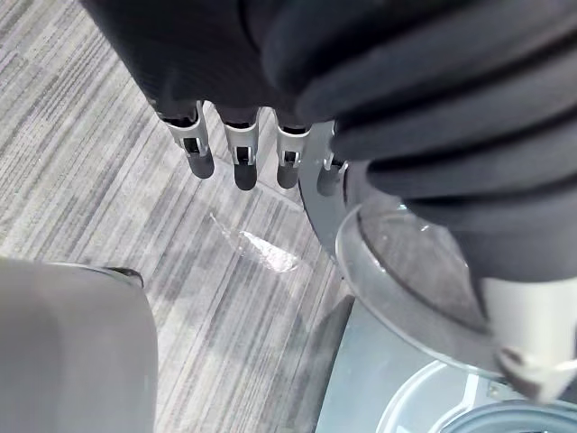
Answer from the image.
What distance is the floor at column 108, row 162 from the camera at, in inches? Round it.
21 in.
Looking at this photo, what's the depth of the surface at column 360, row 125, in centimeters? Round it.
7 cm.
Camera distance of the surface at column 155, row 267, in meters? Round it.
0.53 m.
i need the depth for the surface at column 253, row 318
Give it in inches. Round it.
23 in.
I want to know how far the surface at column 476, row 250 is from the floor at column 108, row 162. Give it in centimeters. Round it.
62 cm.
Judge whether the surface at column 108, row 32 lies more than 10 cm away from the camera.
No.
